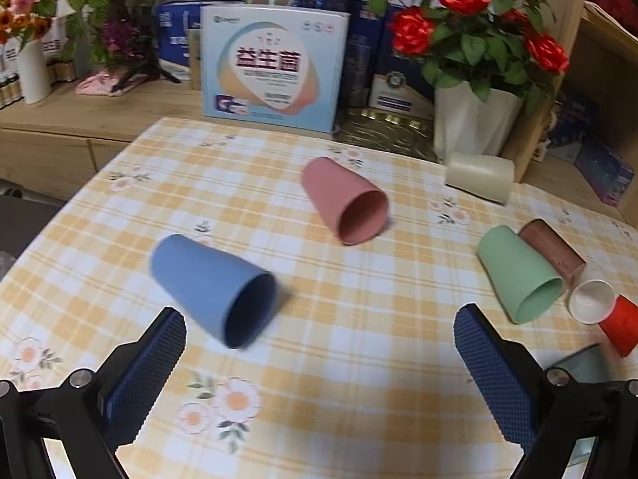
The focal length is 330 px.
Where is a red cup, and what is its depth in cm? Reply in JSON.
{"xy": [363, 212], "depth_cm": 39.0}
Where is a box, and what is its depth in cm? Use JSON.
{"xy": [270, 60], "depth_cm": 55.8}
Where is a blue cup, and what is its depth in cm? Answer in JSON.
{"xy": [228, 296], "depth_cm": 22.1}
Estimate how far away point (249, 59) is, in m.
0.560
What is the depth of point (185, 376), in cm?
23.0
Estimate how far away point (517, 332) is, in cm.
29.5
